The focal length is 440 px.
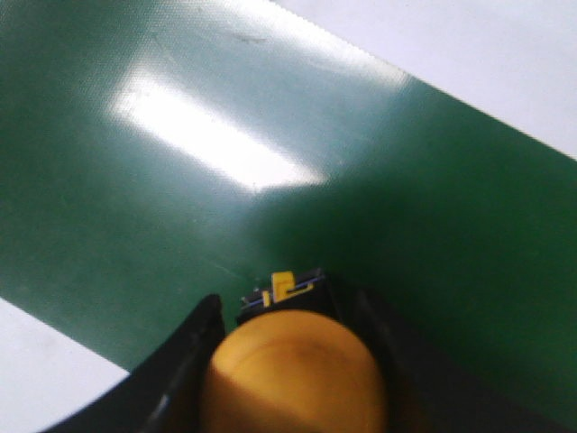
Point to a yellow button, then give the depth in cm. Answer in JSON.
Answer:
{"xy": [294, 369], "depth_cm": 8.5}

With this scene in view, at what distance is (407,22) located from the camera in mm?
233

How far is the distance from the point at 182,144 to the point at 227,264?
0.156 ft

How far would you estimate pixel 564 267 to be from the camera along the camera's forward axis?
159 millimetres

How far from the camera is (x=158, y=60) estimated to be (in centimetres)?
16.5

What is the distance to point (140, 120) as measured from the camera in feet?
0.55

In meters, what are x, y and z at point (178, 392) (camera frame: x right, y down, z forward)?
(-0.018, 0.031, 0.074)

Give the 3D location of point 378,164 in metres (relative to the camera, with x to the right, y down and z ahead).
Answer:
(0.034, -0.015, 0.162)

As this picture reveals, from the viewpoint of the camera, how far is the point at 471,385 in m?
0.07

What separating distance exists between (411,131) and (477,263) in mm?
53

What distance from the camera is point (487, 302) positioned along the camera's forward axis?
0.16 metres

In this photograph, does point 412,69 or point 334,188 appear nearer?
point 334,188

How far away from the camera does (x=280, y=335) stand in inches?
3.56

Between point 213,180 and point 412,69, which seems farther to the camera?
point 412,69

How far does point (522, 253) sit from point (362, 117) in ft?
0.25

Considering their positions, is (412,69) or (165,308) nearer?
(165,308)

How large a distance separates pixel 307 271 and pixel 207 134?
64 millimetres

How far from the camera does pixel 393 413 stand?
8.7 centimetres
